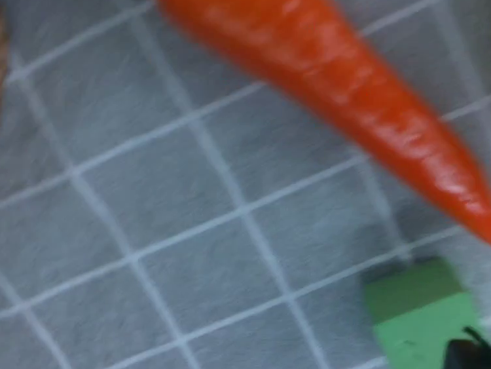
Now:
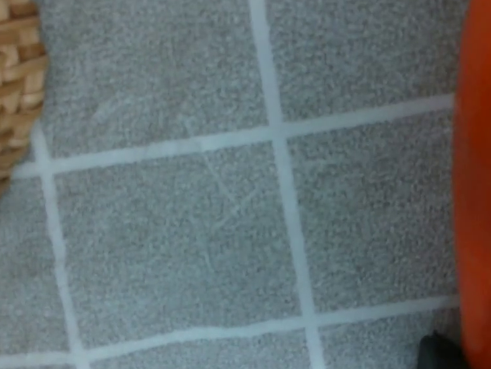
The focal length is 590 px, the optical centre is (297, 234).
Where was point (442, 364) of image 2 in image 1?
on the gripper
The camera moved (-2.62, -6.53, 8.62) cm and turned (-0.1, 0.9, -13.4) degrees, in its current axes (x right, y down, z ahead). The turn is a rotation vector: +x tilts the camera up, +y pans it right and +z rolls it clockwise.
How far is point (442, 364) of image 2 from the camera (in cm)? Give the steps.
In image 1: it moves with the camera, so can't triangulate
Depth ≈ 10.4 cm
